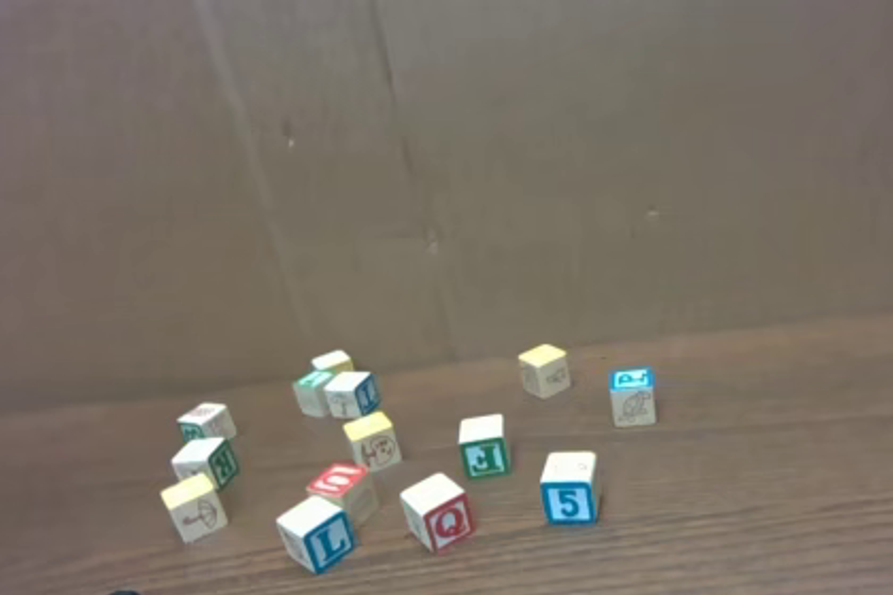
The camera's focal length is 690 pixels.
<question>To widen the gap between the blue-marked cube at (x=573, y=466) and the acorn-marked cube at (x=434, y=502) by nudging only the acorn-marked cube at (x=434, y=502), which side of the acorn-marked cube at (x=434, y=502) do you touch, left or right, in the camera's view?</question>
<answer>Right</answer>
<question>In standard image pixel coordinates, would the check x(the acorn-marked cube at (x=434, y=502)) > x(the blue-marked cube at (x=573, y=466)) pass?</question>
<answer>No</answer>
